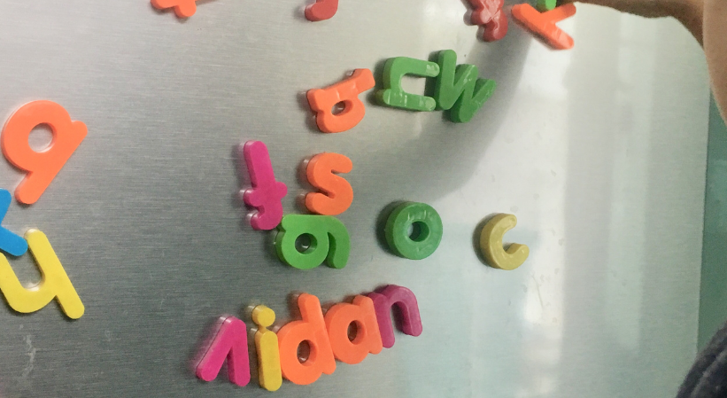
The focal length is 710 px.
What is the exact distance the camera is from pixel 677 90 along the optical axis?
657 millimetres

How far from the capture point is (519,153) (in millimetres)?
572

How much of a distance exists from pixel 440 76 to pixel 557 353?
0.26 m

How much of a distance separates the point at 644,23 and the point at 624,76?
0.17 feet

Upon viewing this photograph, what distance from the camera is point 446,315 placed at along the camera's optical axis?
542 mm

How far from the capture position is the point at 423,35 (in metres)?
0.52

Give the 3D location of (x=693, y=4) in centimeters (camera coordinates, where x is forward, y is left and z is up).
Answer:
(55, -26, 15)

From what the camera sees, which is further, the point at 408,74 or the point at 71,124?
the point at 408,74

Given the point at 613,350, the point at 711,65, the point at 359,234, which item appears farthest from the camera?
the point at 613,350

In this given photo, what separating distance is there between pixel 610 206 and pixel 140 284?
0.40 m

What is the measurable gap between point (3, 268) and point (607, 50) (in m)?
0.49

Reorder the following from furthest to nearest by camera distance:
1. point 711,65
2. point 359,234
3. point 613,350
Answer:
point 613,350 → point 359,234 → point 711,65

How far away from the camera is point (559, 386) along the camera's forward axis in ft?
1.96

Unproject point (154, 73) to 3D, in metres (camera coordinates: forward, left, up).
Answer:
(0.43, 0.13, 0.08)

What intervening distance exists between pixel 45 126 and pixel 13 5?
67 millimetres

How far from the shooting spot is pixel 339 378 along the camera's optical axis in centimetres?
50

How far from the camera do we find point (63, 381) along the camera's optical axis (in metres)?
0.42

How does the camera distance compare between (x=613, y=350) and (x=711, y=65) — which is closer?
(x=711, y=65)

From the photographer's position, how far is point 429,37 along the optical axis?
52 cm

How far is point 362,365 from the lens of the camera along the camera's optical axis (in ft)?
1.67

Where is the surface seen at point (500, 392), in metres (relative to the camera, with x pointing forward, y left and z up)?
(0.57, -0.11, -0.16)

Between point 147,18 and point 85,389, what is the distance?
0.22 m
